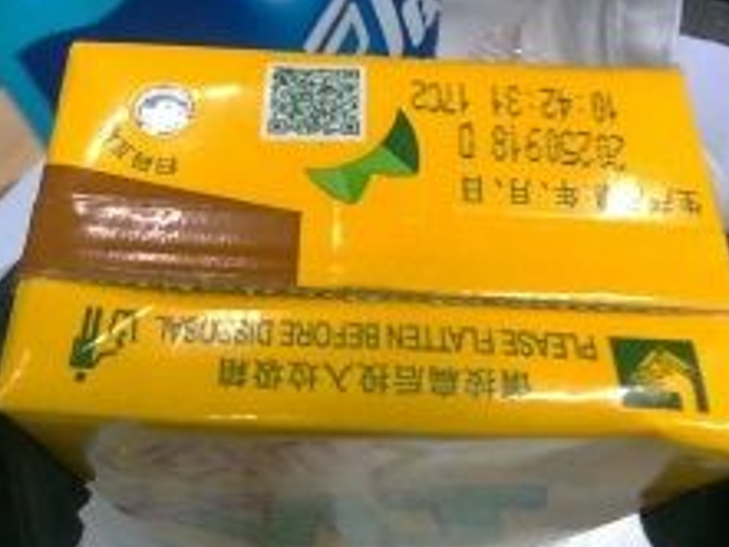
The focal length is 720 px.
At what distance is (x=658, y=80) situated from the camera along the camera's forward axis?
7.4 cm

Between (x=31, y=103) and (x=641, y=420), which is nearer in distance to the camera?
(x=641, y=420)

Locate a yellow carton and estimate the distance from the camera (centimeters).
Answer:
(364, 261), 6.2 centimeters

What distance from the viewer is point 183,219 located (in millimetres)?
62

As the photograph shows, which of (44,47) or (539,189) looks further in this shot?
(44,47)

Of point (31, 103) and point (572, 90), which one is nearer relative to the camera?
point (572, 90)

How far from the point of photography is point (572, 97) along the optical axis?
71mm

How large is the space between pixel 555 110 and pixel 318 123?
2.3 centimetres

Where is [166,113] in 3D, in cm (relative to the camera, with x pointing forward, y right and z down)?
(6.6, -1.9, -1.5)

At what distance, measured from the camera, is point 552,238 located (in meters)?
0.07

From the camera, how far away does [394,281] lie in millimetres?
61

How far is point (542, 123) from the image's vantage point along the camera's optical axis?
0.07 m

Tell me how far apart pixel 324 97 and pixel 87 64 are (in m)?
0.02

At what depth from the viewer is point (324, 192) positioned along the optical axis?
0.210 feet

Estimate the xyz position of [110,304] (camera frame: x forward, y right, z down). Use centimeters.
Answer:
(5.8, -2.1, 0.3)

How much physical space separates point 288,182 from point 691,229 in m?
0.04

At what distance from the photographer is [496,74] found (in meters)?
0.07
